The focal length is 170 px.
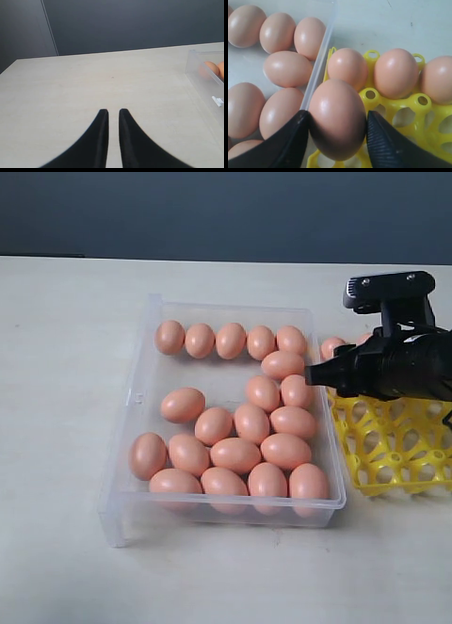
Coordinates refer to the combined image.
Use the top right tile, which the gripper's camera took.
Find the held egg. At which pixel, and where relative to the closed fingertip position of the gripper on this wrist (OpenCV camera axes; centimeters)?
(337,101), offset (-0.1, -1.6, -1.3)

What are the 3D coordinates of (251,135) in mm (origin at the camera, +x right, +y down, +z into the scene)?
(-92, 62, 182)

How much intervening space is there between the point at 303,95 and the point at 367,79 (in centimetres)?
7.0

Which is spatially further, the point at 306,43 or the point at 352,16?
the point at 352,16

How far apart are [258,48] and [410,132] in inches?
8.68

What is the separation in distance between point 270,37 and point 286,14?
0.041m

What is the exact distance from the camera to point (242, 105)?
6.59 inches

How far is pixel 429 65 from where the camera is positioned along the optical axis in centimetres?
16.4

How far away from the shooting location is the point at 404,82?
0.503 feet

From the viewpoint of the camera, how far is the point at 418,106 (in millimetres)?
154

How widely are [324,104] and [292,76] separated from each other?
0.293ft

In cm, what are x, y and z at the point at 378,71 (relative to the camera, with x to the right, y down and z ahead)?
(3.7, -0.5, 16.3)

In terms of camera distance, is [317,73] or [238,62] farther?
[238,62]

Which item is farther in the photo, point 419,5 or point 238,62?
point 419,5

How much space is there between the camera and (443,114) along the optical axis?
0.532 feet

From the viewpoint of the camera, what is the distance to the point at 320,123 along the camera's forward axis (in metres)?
0.106

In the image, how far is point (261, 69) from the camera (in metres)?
0.232

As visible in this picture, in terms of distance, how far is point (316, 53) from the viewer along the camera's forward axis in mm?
202
